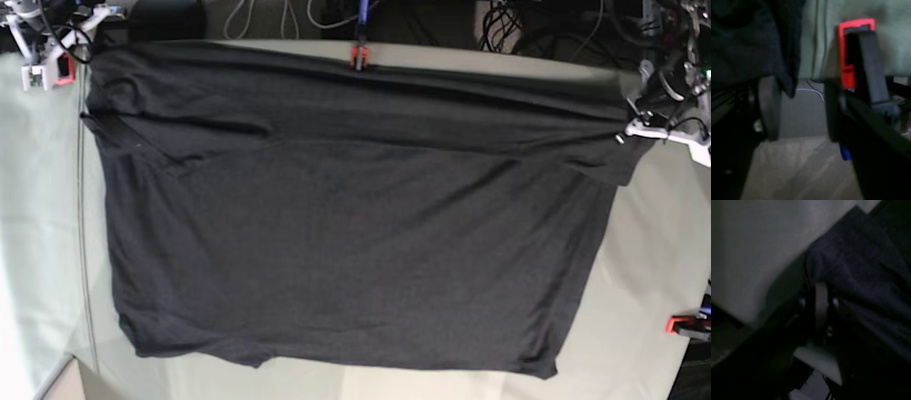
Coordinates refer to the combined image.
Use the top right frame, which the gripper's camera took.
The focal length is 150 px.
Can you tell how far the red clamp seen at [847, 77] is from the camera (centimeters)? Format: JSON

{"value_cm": 13.5}

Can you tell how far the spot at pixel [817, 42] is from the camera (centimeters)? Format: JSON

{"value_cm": 12.7}

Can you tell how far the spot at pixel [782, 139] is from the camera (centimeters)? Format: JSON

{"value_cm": 98.1}

